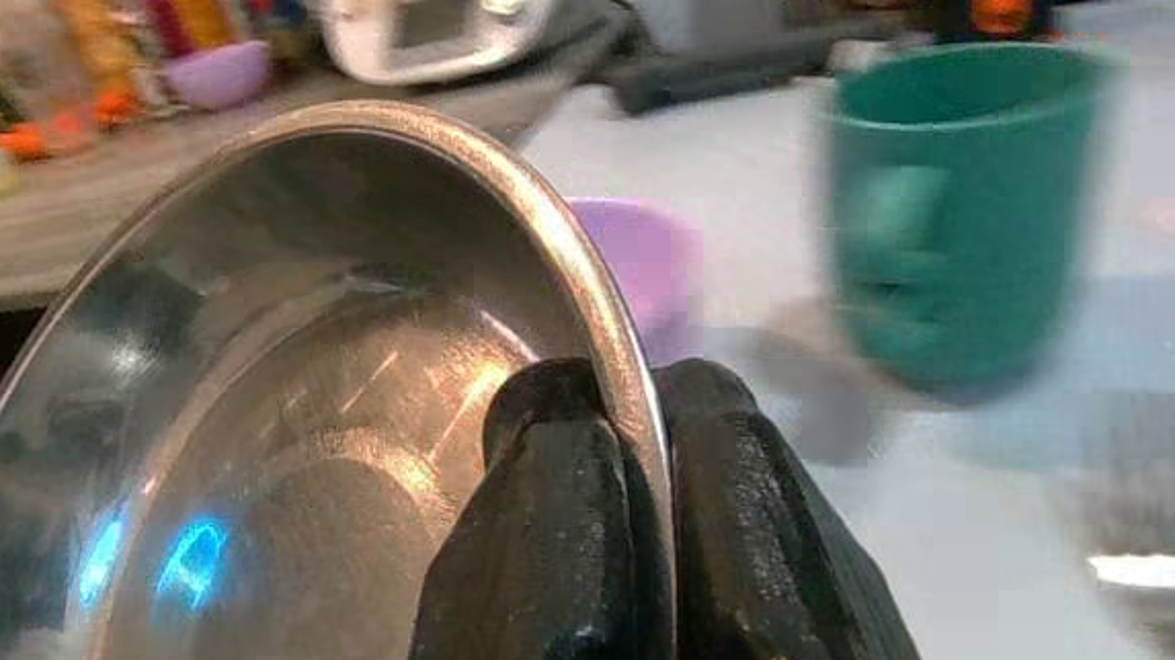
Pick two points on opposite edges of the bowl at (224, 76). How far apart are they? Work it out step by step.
Actual size ≈ 11.9 cm
Edges: (173, 89), (269, 65)
Size in the image = √((269 - 173)² + (89 - 65)²) = 99 px
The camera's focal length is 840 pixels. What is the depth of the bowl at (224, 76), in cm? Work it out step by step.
Depth = focal length · actual size / size in the image = 840 · 11.9 / 99 = 101.0 cm
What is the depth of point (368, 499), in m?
0.15
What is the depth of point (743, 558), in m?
0.06
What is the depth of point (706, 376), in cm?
9.1
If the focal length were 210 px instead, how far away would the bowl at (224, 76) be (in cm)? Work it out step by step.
Depth = focal length · actual size / size in the image = 210 · 11.9 / 99 = 25.2 cm
